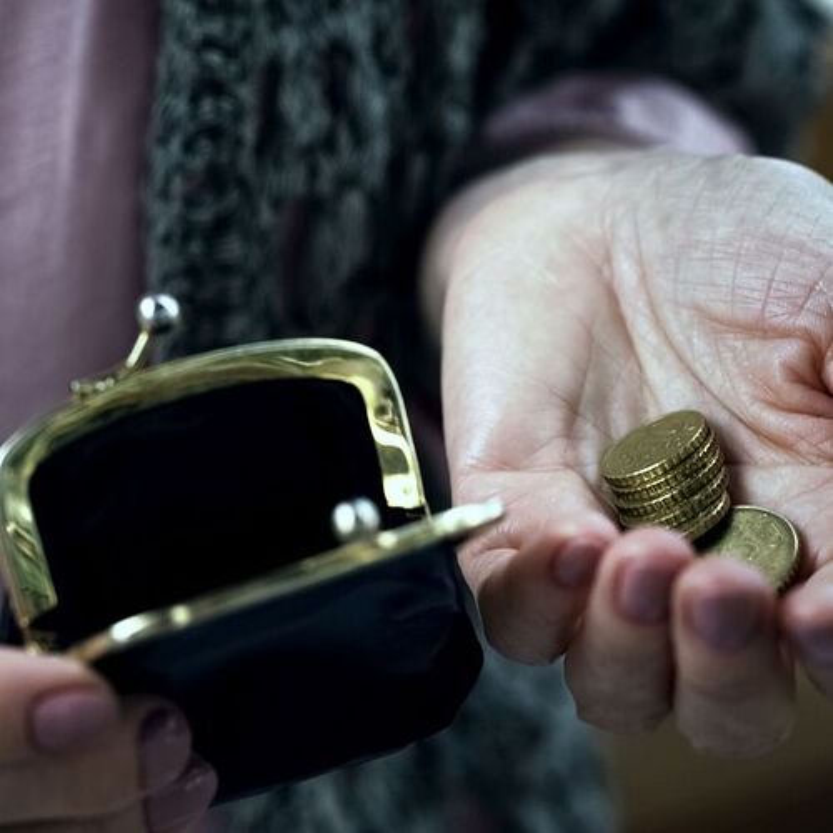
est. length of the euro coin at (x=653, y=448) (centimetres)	2
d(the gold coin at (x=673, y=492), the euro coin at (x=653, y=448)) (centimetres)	1
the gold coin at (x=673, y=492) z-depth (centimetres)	41
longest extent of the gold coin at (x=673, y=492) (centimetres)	2
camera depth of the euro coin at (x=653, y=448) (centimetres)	41
